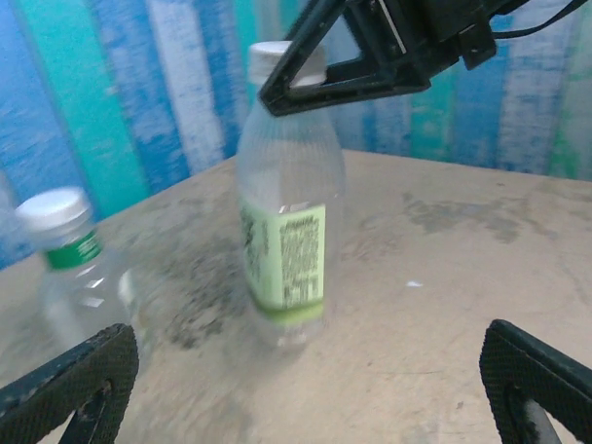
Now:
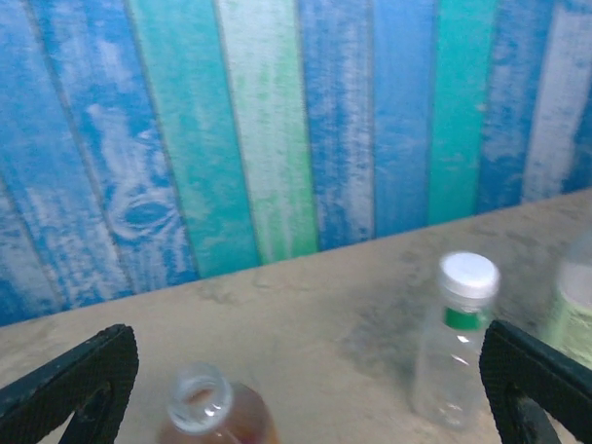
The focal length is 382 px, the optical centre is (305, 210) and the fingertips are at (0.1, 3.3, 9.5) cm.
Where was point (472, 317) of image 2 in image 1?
[72, 250]
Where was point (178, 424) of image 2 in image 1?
out of view
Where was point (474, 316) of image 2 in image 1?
[73, 248]
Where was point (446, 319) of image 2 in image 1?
[53, 264]
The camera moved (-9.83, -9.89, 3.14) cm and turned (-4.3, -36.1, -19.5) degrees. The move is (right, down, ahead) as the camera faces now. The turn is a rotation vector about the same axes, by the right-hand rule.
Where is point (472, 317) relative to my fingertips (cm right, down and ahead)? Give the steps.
In image 1: (72, 250)
Lens distortion: small
With the camera's turn undone = (72, 250) rotated by (4.3, 36.1, 19.5) degrees = (337, 187)
Disparity in x = 337 − 472 = -135 px
Pixels from centre = 337 − 305 = 32 px
Depth = (focal length × move right − pixels from centre × move ahead) / disparity = (382 × (-9.83) − 32 × 3.14) / (-135) = (-3755.06 − 100.48) / (-135) = -3855.54 / (-135) = 28.6 cm
Right of the camera = (x − centre x) × depth / focal length = (472 − 305) × 28.6 / 382 = 12.5 cm
Down from the camera = (y − centre y) × depth / focal length = (317 − 210) × 28.6 / 382 = 8.0 cm
Offset = (right, down, depth) − fingertips = (12.5, 8.0, 28.6) − (0.1, 3.3, 9.5) = (12.4, 4.7, 19.1) cm
Between the fingers? no
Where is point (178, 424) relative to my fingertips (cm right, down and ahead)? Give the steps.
In image 1: out of view, so can't triangulate
Depth by eye ≈ 18.4 cm
Right of the camera = (x − centre x) × depth / focal length = (178 − 305) × 18.4 / 382 = -6.1 cm
Down from the camera = (y − centre y) × depth / focal length = (424 − 210) × 18.4 / 382 = 10.3 cm
Offset = (right, down, depth) − fingertips = (-6.1, 10.3, 18.4) − (0.1, 3.3, 9.5) = (-6.2, 7.0, 8.9) cm
Between the fingers? no
